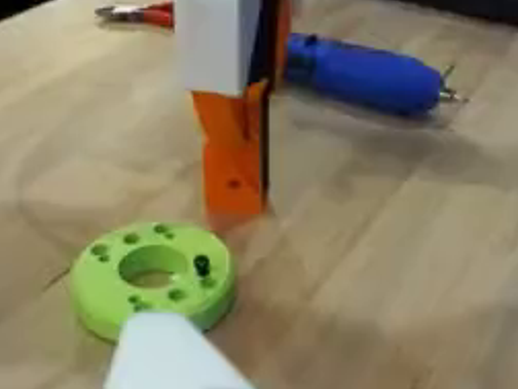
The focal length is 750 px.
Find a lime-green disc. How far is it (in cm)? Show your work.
Pixel: (153, 266)
Opposite edges: (70, 289), (234, 270)
Apparent span = √((234 - 70)² + (289 - 270)²) = 165 px
Actual span ≈ 8.6 cm
Depth = focal length · actual span / apparent span = 750 · 8.6 / 165 = 39.1 cm
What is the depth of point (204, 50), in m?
0.383
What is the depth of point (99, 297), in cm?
38.9
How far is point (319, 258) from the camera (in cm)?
45.7
